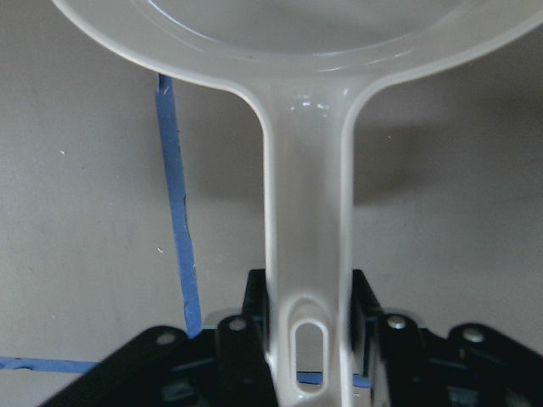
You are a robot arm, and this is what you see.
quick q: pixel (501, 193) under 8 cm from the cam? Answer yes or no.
no

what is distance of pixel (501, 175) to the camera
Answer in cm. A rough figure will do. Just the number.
20

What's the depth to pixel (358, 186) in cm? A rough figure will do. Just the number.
21

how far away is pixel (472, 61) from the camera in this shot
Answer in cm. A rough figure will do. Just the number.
19

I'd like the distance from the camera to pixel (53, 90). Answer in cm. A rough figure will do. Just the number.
21

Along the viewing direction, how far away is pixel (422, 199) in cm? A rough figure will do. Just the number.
21

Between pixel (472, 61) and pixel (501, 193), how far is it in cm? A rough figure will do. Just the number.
7

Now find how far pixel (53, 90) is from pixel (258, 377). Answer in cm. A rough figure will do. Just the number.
20

